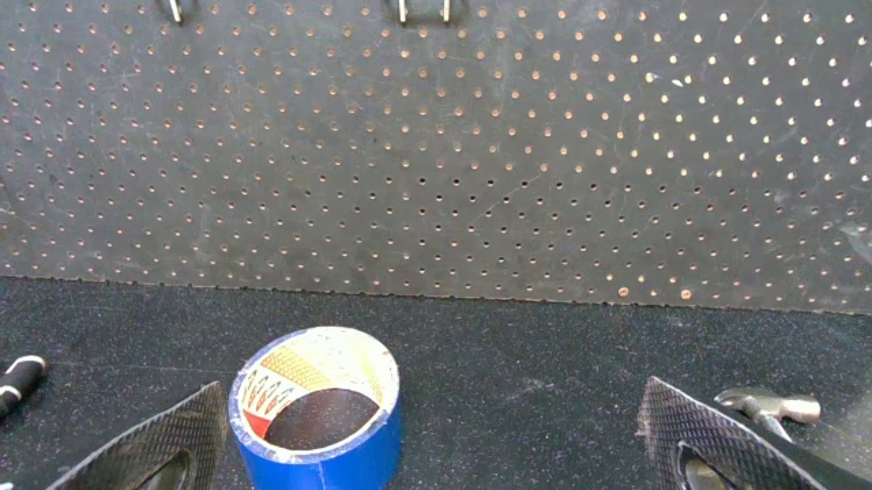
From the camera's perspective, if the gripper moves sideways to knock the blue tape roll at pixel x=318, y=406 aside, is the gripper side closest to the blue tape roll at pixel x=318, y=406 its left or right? left
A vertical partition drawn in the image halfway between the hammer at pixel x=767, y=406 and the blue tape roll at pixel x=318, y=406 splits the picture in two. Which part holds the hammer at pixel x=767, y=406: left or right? right
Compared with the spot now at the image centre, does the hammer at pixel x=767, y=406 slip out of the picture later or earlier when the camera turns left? earlier
